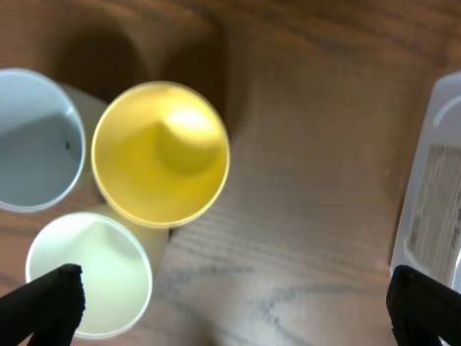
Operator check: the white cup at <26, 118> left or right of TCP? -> The white cup at <26, 118> lies to the gripper's left.
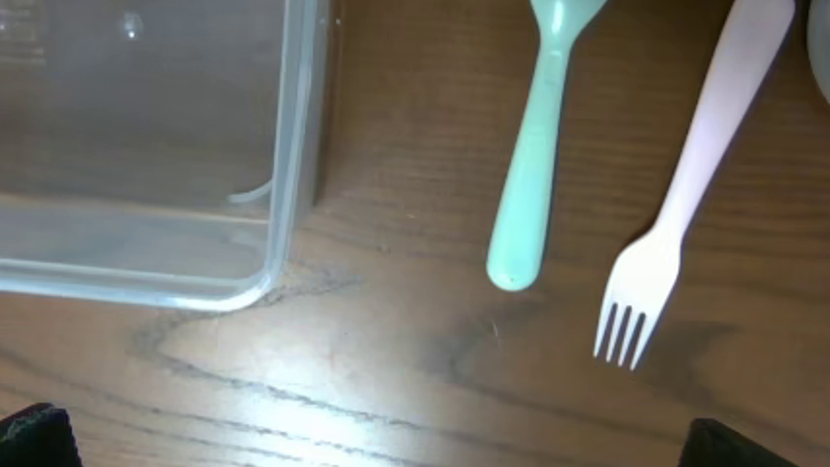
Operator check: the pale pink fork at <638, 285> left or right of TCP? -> The pale pink fork at <638, 285> lies to the gripper's right.
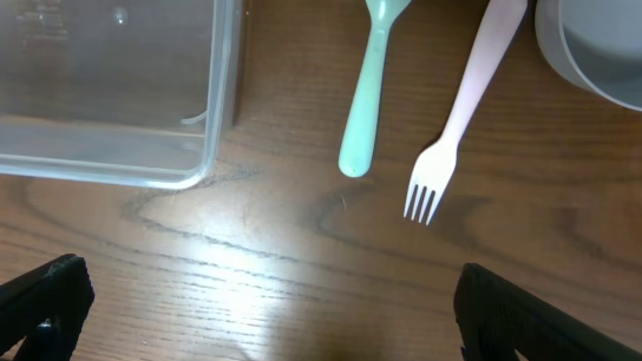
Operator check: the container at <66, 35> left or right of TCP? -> The container at <66, 35> lies to the gripper's left.
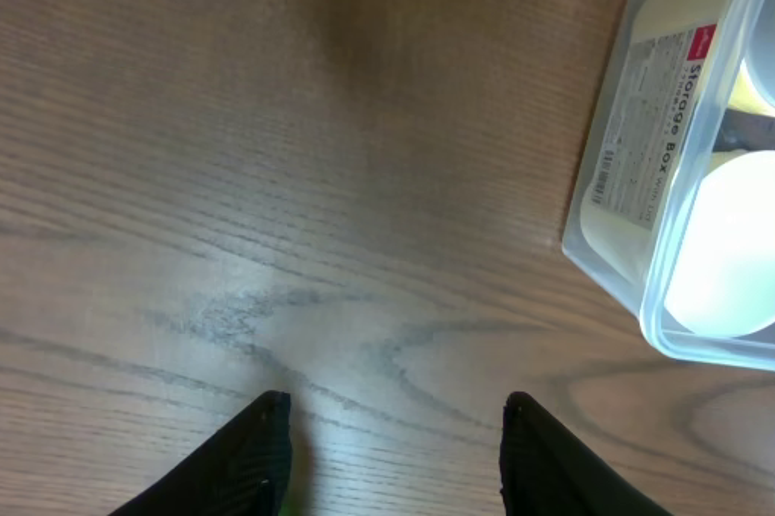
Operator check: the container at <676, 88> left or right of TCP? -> The container at <676, 88> lies to the gripper's right.
